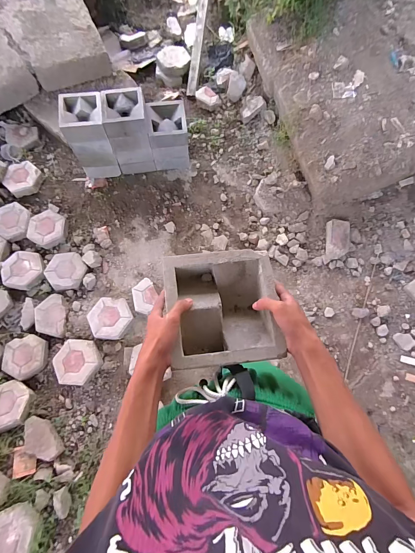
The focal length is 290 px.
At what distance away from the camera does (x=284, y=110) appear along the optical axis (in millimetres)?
1554

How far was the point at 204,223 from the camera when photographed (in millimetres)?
1656

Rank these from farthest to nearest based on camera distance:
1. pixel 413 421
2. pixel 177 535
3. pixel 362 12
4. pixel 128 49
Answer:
pixel 128 49, pixel 362 12, pixel 413 421, pixel 177 535

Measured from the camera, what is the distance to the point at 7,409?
4.107 ft

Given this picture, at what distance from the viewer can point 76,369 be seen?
1.322 m

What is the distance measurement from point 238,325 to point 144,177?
141.4cm

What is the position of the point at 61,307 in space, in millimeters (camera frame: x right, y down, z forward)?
(-720, 153, 1434)

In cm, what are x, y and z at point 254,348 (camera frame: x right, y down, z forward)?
(7.9, 12.0, 48.6)

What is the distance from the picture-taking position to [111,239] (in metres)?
1.601

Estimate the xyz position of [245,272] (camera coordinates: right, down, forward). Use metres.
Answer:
(0.072, -0.007, 0.548)

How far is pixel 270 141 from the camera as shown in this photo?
5.534 feet

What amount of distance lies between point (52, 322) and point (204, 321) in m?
1.161

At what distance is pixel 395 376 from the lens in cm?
138.6

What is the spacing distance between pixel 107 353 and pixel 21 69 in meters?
1.577

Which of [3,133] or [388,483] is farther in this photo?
[3,133]

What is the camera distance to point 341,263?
1.531 meters

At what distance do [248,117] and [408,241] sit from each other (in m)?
1.132

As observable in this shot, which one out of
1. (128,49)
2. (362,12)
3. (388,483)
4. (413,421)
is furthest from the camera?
(128,49)

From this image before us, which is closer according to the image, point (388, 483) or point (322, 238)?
point (388, 483)

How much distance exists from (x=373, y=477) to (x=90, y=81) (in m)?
2.136

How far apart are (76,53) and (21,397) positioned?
1790 millimetres

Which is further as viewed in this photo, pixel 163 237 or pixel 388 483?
pixel 163 237

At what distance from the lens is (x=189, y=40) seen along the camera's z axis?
1.952m
